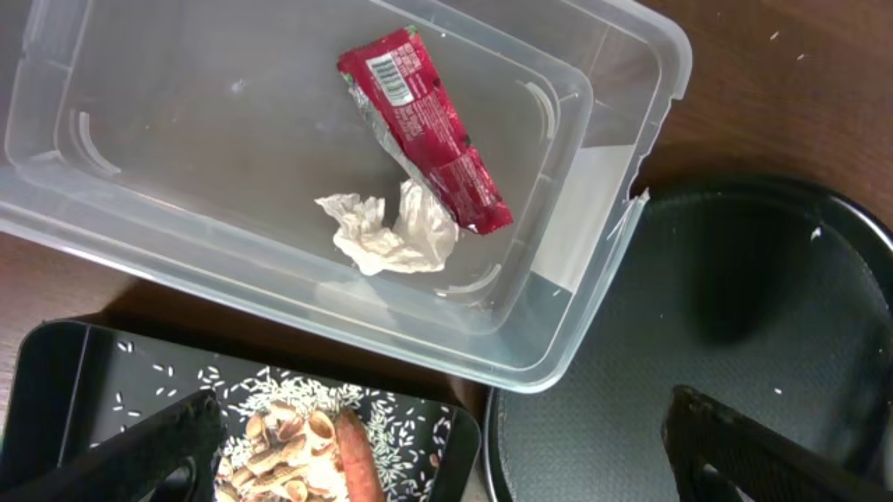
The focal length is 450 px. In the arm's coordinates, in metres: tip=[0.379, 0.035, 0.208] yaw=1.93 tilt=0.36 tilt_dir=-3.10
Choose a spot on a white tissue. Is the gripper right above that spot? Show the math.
White tissue: pixel (408, 250)
Spot straight below the gripper: (410, 272)
Offset right in the image ≈ -0.002 m
Offset up in the image ≈ 0.014 m
Image right, in the arm's axes = (cos(yaw), sin(yaw)) = (cos(1.93), sin(1.93)) = (-0.352, 0.936)
Image up, in the arm's axes = (-sin(yaw), cos(yaw)) = (-0.936, -0.352)
Move = offset right · image right + offset up · image up = -0.002 · (-0.352, 0.936) + 0.014 · (-0.936, -0.352) = (-0.012, -0.007) m
Goal = tip + move = (0.379, 0.035) + (-0.012, -0.007) = (0.367, 0.028) m
Distance to move = √((-0.012)² + (-0.007)²) = 0.014 m
Lined up (within 0.02 m)? 0.014 < 0.02, so yes
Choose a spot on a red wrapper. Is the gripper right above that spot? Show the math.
Red wrapper: pixel (408, 109)
Spot straight below the gripper: (410, 272)
Offset right in the image ≈ -0.002 m
Offset up in the image ≈ 0.097 m
Image right, in the arm's axes = (cos(yaw), sin(yaw)) = (cos(1.93), sin(1.93)) = (-0.352, 0.936)
Image up, in the arm's axes = (-sin(yaw), cos(yaw)) = (-0.936, -0.352)
Move = offset right · image right + offset up · image up = -0.002 · (-0.352, 0.936) + 0.097 · (-0.936, -0.352) = (-0.090, -0.036) m
Goal = tip + move = (0.379, 0.035) + (-0.090, -0.036) = (0.289, -0.001) m
Distance to move = √((-0.090)² + (-0.036)²) = 0.097 m
Lined up (within 0.02 m)? 0.097 ≥ 0.02, so no
